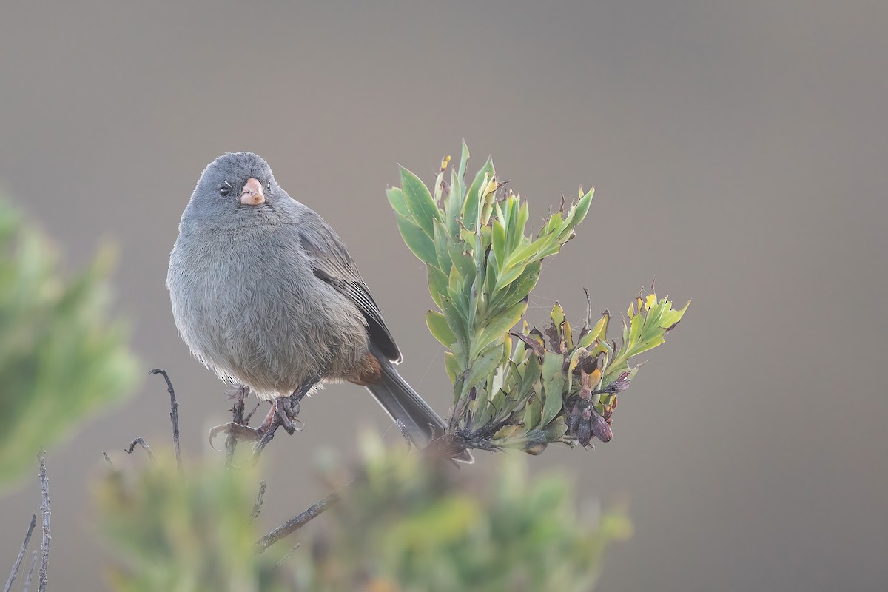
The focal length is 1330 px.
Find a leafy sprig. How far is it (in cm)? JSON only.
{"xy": [497, 302], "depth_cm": 39.8}
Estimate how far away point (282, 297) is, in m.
0.556
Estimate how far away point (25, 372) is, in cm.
28.3
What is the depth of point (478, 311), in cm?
39.8
